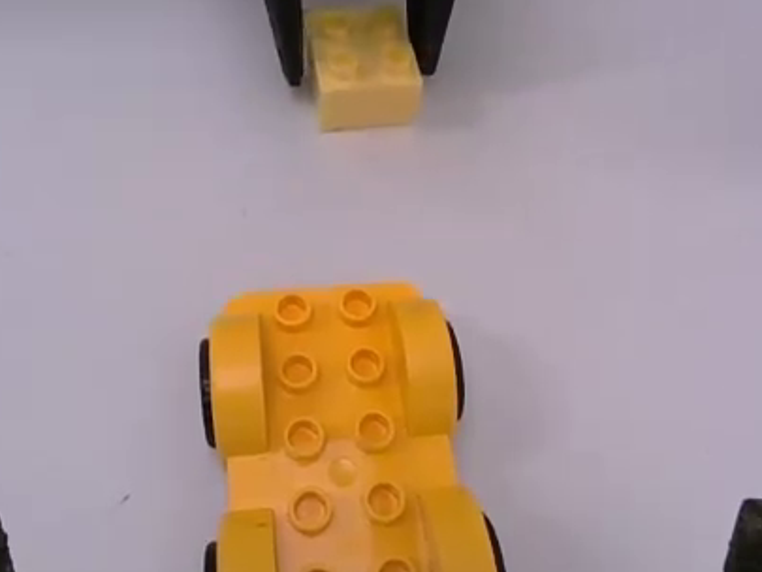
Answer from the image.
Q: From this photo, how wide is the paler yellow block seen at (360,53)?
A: 3.3 centimetres
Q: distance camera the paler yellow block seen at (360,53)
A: 23.0 centimetres
